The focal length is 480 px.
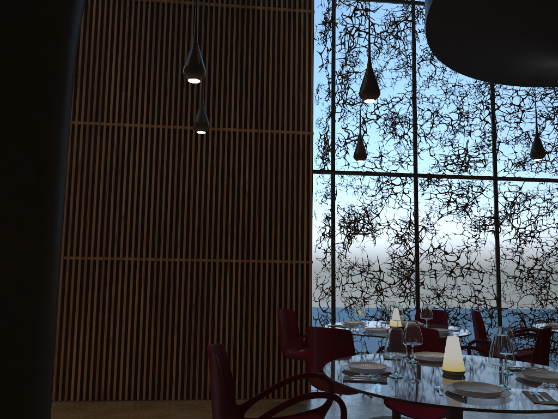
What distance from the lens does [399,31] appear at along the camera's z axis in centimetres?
761

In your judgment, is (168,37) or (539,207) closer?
(168,37)

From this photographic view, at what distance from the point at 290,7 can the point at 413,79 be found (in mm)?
2241

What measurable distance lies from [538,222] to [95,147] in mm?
7061

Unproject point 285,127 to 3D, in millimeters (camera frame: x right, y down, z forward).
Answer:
(93, -1404, 7179)

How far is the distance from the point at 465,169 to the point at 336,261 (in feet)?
8.65

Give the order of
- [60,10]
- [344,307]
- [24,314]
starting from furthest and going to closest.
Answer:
[344,307] > [60,10] > [24,314]

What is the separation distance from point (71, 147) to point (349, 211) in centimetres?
416

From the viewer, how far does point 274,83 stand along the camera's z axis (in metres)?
7.24

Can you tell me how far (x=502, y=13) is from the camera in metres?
4.34

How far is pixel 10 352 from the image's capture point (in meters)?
1.35

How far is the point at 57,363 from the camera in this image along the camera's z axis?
6.54m

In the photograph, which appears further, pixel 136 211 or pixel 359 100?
pixel 359 100

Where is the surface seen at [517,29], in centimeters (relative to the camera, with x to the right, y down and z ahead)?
(223, -180, 452)

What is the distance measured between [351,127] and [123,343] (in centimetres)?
473

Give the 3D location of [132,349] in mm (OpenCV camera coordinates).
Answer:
(-2024, 1754, 6682)

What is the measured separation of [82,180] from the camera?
685 cm

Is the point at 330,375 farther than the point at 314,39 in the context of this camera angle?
No

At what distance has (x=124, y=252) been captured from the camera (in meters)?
6.80

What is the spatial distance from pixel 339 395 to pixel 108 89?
5.56 metres

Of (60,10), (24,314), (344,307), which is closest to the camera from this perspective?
(24,314)

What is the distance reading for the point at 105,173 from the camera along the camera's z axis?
6890 mm

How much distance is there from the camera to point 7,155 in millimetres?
1387
